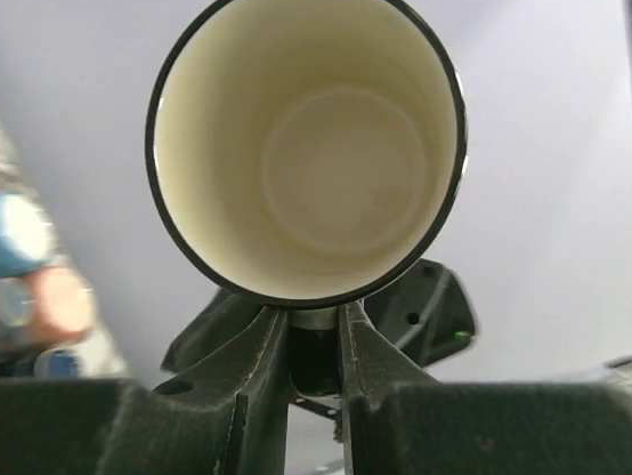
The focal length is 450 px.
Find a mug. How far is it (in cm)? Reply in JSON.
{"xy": [306, 120], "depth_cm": 17.0}
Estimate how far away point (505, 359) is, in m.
0.837
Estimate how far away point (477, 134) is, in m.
0.705
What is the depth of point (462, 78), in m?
0.677
